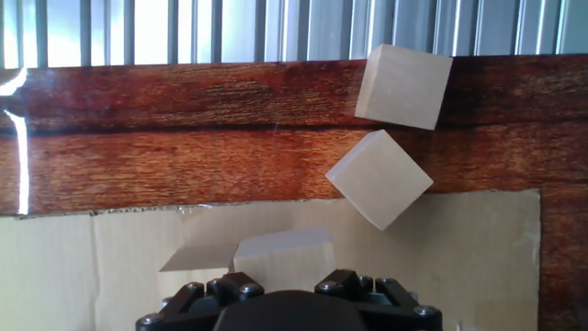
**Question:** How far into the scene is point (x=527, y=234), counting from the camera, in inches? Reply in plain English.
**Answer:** Point (x=527, y=234) appears at a camera distance of 16.1 inches.

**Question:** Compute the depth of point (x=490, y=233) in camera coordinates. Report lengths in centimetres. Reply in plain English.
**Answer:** The depth of point (x=490, y=233) is 40.7 centimetres.

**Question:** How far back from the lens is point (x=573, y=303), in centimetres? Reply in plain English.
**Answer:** The estimated depth of point (x=573, y=303) from the camera is 42.2 centimetres.

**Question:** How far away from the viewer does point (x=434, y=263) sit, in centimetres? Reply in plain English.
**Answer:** Point (x=434, y=263) has a depth from the camera of 40.9 centimetres.

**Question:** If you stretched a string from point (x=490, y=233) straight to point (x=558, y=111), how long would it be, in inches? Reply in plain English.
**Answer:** Point (x=490, y=233) and point (x=558, y=111) sit about 5.2 inches from each other.

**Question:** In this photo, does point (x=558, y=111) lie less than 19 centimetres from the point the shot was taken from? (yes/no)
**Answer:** no

